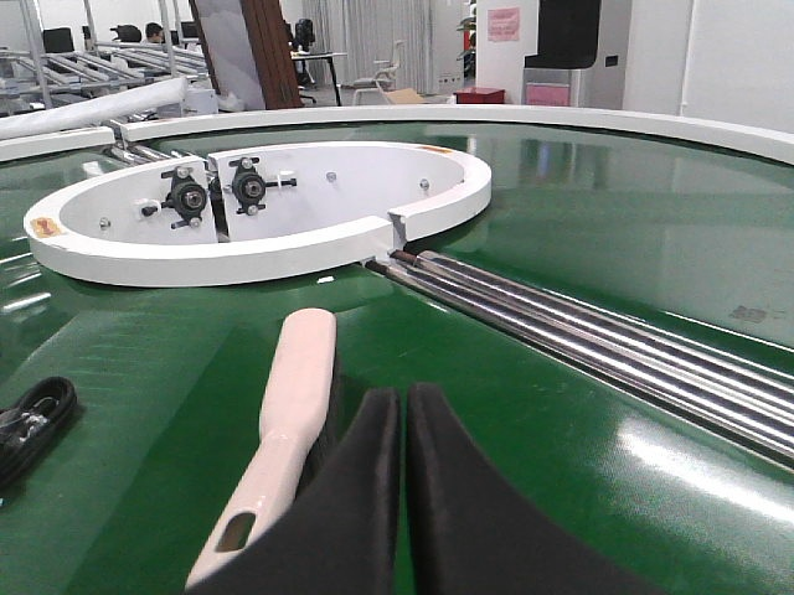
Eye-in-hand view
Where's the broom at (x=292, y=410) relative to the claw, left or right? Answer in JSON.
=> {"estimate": "left"}
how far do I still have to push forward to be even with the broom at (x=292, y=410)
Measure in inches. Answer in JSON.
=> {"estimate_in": 7}
